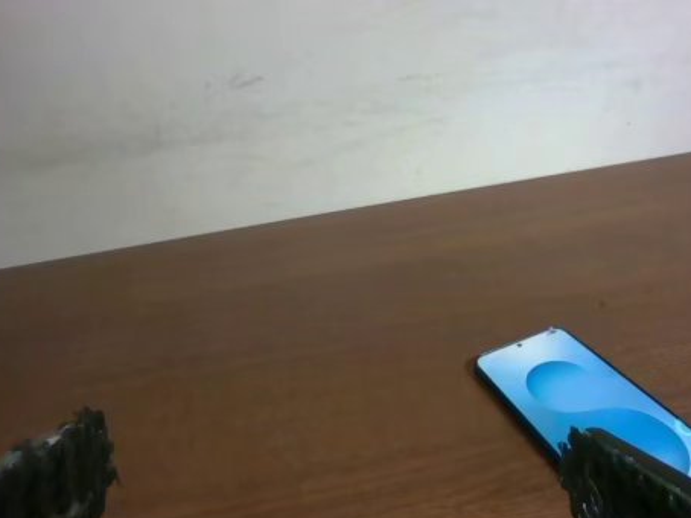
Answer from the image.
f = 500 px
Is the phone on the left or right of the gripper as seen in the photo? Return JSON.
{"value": "right"}

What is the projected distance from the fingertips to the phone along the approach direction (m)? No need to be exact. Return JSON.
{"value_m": 0.18}

